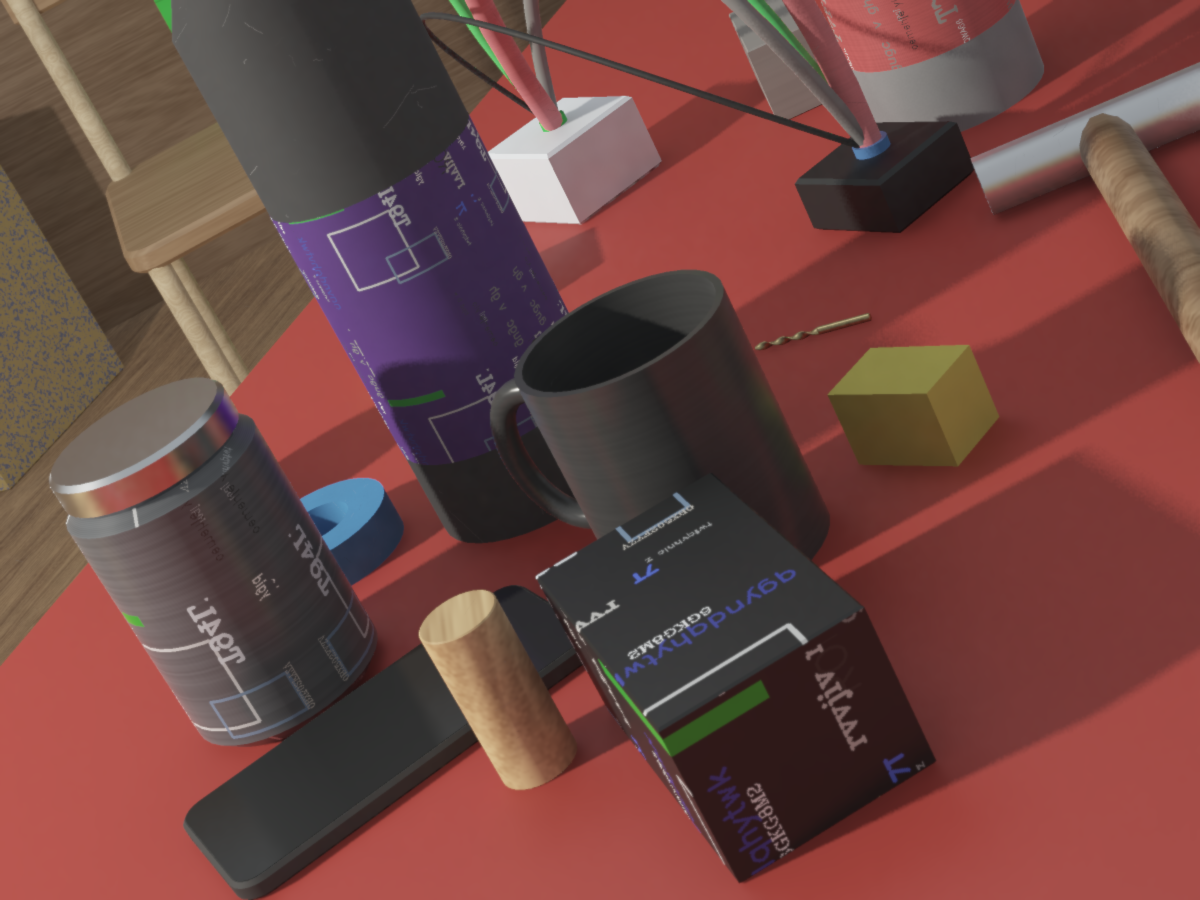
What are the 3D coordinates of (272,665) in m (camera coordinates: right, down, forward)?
(-0.121, 0.080, 0.810)

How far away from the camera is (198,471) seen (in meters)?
0.786

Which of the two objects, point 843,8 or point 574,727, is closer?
point 574,727

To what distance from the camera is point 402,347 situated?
85.0 cm

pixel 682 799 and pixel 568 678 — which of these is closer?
pixel 682 799

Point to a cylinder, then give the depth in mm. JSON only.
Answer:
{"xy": [498, 689], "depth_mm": 707}

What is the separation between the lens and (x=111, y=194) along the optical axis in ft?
9.255

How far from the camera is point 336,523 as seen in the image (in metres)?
0.956

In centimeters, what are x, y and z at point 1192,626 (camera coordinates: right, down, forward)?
(17.5, 5.2, 64.5)

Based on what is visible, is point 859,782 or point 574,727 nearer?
point 859,782

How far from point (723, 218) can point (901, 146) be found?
0.416 ft

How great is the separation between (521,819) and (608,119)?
1.795 ft

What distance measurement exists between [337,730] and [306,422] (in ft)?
1.071

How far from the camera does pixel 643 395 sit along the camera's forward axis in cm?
72.7

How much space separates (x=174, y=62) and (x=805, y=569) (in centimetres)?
339.1

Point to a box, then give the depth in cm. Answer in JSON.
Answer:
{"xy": [737, 673], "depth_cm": 61.6}

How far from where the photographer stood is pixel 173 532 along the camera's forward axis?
78.3 cm

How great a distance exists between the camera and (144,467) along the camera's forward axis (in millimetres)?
775

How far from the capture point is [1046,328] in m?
0.841
